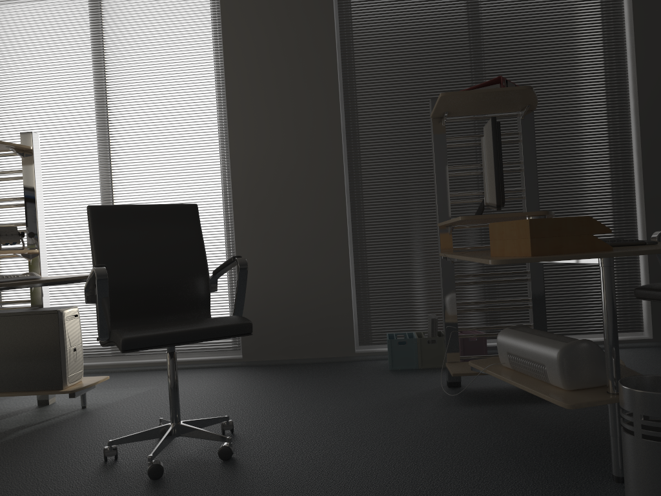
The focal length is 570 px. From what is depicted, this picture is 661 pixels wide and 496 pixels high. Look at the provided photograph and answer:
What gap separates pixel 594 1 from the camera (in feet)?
12.9

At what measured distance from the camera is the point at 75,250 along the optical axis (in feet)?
14.2

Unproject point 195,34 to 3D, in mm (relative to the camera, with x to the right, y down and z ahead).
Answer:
(-999, -1584, 4251)

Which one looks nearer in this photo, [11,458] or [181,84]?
[11,458]

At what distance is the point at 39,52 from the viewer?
13.8 ft

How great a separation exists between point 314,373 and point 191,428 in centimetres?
143

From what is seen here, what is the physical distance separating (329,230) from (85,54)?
2.23m

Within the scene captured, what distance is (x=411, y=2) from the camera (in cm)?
401

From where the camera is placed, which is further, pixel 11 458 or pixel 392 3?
pixel 392 3

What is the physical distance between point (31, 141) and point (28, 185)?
0.25 m

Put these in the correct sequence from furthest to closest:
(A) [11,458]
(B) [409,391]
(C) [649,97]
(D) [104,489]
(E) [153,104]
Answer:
(E) [153,104] > (C) [649,97] > (B) [409,391] > (A) [11,458] > (D) [104,489]

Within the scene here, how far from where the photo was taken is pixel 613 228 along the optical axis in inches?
154

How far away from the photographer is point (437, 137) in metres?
3.09

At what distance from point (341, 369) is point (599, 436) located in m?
1.80

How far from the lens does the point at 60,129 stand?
4334 millimetres

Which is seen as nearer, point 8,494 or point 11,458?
point 8,494

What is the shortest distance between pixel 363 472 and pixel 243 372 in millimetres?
1925

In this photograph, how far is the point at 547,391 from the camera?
1.88 m

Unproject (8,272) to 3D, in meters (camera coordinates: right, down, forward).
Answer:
(-2.46, 0.19, 4.37)

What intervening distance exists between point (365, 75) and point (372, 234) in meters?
1.12

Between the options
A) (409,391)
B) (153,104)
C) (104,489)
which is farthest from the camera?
(153,104)

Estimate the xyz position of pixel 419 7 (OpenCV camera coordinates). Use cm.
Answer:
(63, -168, 401)

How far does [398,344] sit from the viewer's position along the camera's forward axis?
3.86 metres
